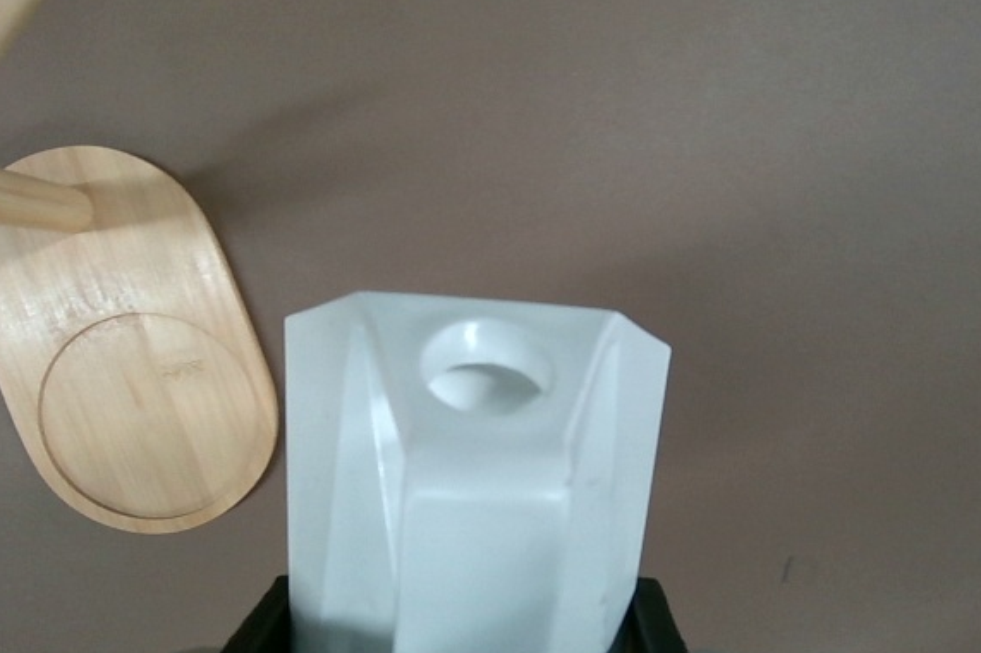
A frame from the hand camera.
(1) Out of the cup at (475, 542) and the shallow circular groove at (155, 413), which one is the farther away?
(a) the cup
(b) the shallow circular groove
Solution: b
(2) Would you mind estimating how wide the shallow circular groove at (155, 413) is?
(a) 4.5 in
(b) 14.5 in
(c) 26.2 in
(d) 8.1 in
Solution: a
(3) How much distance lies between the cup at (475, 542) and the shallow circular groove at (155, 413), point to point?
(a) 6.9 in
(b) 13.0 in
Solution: b
